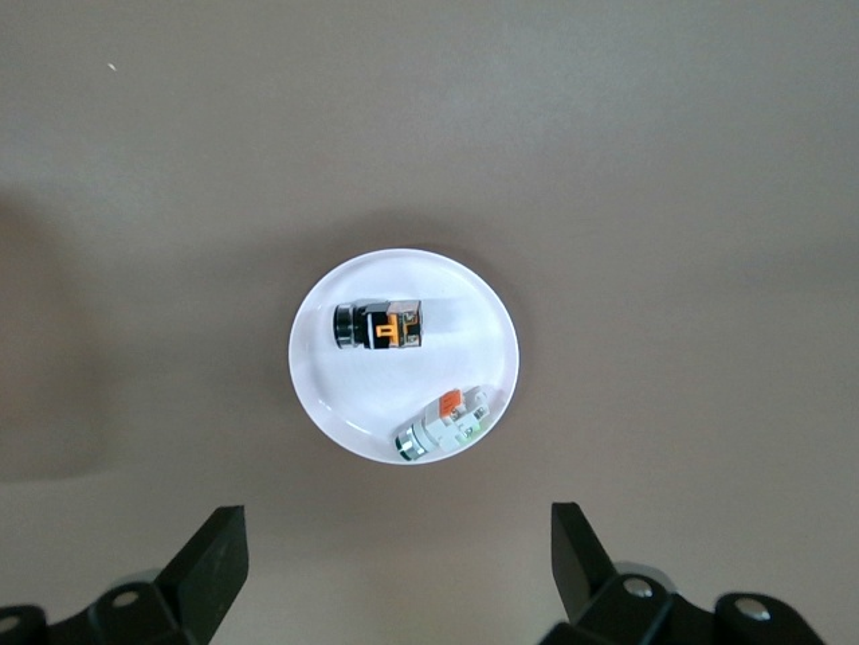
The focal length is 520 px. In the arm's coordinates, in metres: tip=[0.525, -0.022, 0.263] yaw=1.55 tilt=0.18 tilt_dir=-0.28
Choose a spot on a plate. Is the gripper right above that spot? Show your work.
Plate: pixel (363, 395)
Going straight down, the gripper lands at: (430, 304)
Gap right in the picture ~ -0.058 m
Gap up in the picture ~ -0.080 m
Picture right, in the arm's axes = (cos(yaw), sin(yaw)) = (cos(1.55), sin(1.55)) = (0.021, 1.000)
Picture up, in the arm's axes = (-sin(yaw), cos(yaw)) = (-1.000, 0.021)
Move = gap right * picture right + gap up * picture up = -0.058 * (0.021, 1.000) + (-0.080) * (-1.000, 0.021) = (0.079, -0.060) m
New position = tip + move = (0.525, -0.022) + (0.079, -0.060) = (0.604, -0.082) m
Distance to move = sqrt(0.079**2 + (-0.060)**2) = 0.099 m
Lined up (within 0.02 m)? 0.099 >= 0.02, so no
